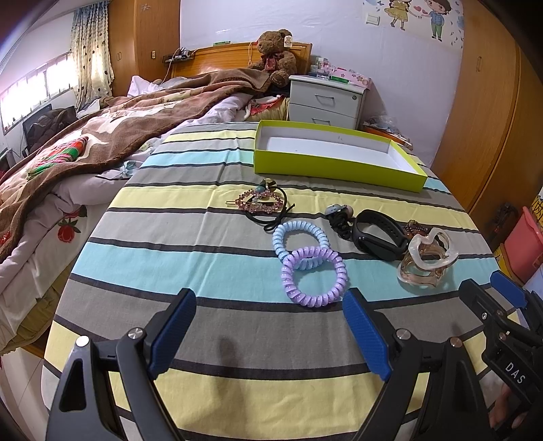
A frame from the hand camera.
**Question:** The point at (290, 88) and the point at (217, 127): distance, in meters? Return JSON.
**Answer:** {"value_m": 0.874}

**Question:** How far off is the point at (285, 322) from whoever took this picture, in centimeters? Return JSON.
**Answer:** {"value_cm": 14.1}

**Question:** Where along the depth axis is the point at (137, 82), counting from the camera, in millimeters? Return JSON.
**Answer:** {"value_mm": 1258}

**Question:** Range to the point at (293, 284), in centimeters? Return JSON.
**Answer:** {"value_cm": 15.4}

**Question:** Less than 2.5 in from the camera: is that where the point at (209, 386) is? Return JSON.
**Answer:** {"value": false}

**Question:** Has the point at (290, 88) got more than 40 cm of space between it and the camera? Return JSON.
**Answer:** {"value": true}

